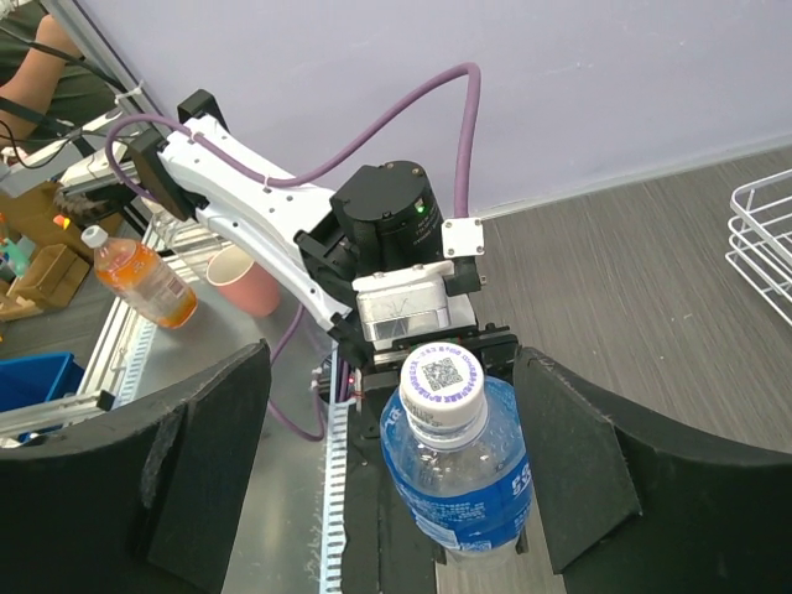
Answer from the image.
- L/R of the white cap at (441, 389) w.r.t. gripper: Right
